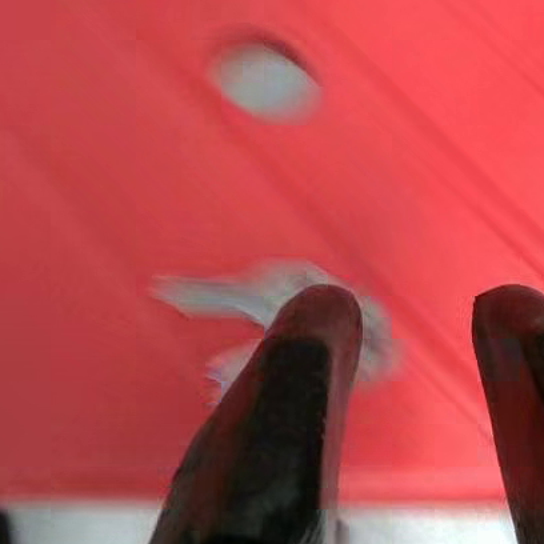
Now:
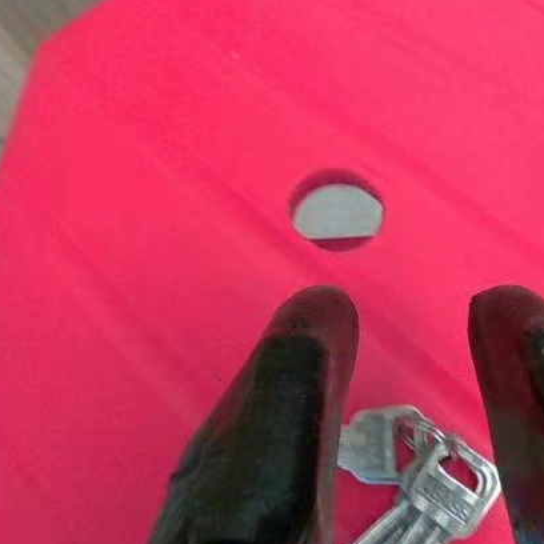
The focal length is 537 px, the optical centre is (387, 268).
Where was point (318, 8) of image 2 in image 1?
out of view
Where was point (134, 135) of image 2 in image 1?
out of view
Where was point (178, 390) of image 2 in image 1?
[109, 177]
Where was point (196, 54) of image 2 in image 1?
out of view
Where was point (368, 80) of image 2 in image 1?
out of view
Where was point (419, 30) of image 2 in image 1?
out of view
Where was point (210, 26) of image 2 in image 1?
out of view
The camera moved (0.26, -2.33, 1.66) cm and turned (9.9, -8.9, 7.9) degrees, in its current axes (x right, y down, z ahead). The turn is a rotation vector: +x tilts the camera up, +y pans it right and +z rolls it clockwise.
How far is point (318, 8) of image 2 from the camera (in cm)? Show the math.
Same point in image 1: out of view, so can't triangulate
Depth by eye ≈ 21.7 cm
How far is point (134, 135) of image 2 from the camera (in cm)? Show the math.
Same point in image 1: out of view, so can't triangulate
Depth by eye ≈ 19.7 cm
